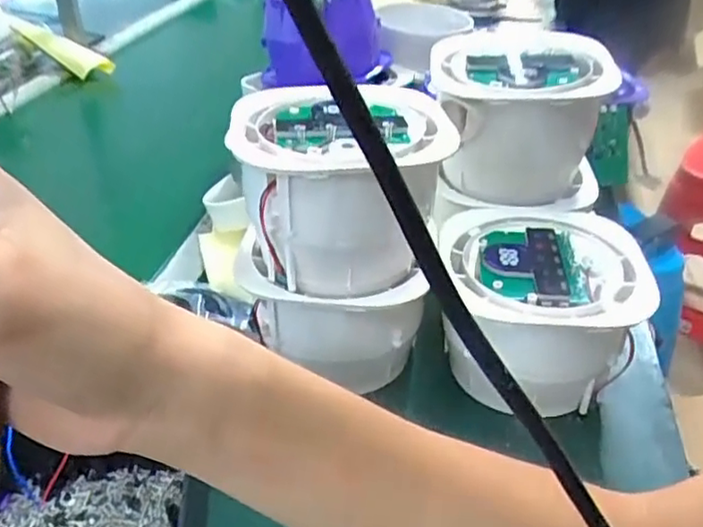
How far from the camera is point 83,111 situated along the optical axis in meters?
1.038

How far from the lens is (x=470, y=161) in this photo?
0.484m

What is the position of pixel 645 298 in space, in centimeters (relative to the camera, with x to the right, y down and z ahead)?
(18.2, 2.2, 39.2)

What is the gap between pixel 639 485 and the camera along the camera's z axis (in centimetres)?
41.1

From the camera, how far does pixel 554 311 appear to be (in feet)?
1.276

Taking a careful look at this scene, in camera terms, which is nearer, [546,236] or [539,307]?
[539,307]

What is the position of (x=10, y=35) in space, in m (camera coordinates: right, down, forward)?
(-0.527, -0.353, 0.979)

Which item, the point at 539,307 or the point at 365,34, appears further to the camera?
the point at 365,34

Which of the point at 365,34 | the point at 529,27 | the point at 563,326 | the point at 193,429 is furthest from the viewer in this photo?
the point at 529,27

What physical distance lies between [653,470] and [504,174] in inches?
9.10

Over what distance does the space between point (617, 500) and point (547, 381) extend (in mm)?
137

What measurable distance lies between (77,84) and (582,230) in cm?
84.4

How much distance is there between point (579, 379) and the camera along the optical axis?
0.417 metres

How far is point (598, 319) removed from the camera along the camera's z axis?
38.7 centimetres

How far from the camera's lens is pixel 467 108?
45.4 cm

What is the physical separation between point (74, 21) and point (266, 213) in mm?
811

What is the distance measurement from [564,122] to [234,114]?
0.235 m

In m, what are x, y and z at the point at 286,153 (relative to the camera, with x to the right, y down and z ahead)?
(-0.037, -0.063, 0.361)

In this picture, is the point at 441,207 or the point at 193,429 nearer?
the point at 193,429

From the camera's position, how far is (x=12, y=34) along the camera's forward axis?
0.981 meters

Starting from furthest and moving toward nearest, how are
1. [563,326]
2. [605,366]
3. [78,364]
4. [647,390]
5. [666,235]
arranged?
[666,235], [647,390], [605,366], [563,326], [78,364]

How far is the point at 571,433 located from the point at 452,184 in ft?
0.677

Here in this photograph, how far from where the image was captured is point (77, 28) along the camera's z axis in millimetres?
1006
